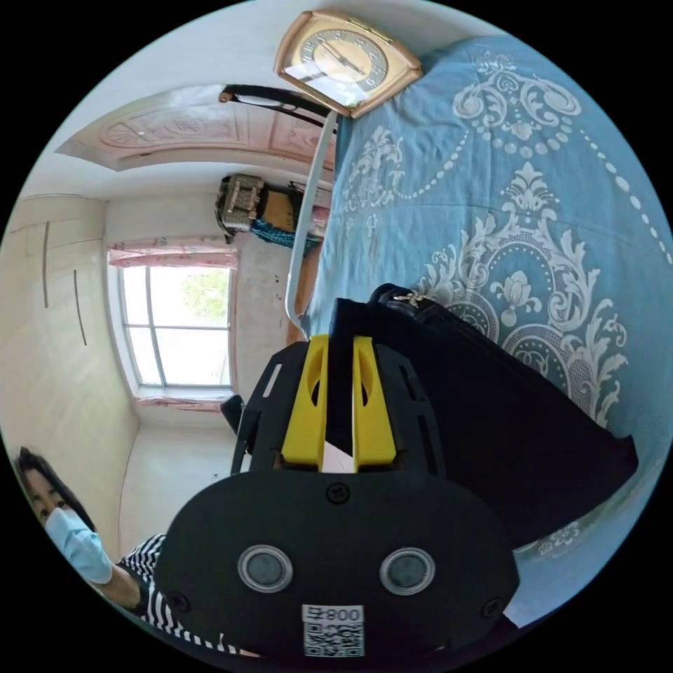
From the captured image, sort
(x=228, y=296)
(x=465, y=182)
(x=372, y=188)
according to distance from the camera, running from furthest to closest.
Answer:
(x=228, y=296), (x=372, y=188), (x=465, y=182)

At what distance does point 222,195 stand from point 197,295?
65.22 inches

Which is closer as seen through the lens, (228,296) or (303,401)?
(303,401)

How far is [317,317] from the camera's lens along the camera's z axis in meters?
0.635

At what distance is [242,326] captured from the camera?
2760 millimetres

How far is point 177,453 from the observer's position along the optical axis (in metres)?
2.486

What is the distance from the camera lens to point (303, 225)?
0.590 metres

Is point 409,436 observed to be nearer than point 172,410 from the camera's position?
Yes

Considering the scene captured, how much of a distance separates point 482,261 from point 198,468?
408.7cm

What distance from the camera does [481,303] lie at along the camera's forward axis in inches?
7.62

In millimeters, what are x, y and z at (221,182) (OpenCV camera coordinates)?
(-1108, -1493, 1290)

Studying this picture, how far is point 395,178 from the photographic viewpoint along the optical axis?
0.311m

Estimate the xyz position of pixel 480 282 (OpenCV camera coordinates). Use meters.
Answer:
(0.165, -0.071, 0.193)

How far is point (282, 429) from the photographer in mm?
67

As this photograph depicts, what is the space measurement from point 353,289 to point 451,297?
0.263m

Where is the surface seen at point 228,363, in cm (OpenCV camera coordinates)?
(-198.3, 36.5, 317.4)

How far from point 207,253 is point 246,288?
0.721 metres

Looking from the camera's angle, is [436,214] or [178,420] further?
[178,420]

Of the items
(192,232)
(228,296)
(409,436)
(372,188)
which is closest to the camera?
(409,436)

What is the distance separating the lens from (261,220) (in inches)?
62.53

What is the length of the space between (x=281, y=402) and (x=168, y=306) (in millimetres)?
3530

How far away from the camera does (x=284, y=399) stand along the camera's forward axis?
0.078 meters

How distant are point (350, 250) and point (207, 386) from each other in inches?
153.97
